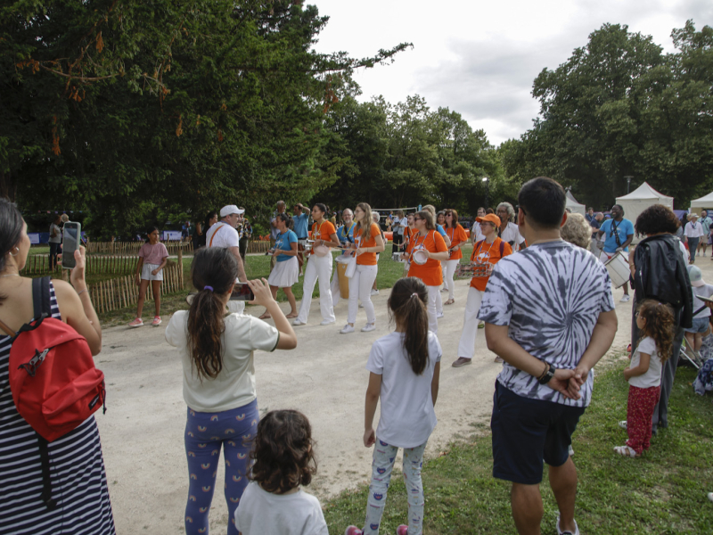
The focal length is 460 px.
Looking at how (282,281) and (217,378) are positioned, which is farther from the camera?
(282,281)

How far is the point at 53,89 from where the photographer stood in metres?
7.38

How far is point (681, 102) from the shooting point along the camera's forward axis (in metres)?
36.9

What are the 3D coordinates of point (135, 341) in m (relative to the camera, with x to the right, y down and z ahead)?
(-3.44, 1.14, 7.07)

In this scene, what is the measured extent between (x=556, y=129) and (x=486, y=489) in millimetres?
44860

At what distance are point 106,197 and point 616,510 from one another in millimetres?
11270

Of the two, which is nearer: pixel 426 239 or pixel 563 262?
pixel 563 262

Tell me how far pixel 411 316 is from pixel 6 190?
11.1 metres

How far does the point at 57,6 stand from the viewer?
806 cm

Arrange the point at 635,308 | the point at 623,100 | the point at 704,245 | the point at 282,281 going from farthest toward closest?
1. the point at 623,100
2. the point at 704,245
3. the point at 282,281
4. the point at 635,308

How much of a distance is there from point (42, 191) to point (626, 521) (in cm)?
1282

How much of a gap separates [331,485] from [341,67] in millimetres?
9640

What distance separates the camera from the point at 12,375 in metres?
1.55

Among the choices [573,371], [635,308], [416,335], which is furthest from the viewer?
[635,308]

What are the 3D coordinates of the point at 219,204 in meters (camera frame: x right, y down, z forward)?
(-3.43, -1.57, 11.45)

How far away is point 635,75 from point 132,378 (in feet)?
158

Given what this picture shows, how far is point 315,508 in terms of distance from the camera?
183cm

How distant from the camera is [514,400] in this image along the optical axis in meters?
2.27

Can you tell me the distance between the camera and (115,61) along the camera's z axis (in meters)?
7.26

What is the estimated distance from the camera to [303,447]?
1864 millimetres

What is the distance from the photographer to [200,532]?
2358 mm

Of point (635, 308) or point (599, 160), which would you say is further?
point (599, 160)

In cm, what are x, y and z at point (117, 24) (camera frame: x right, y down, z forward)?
(-362, -367, 687)
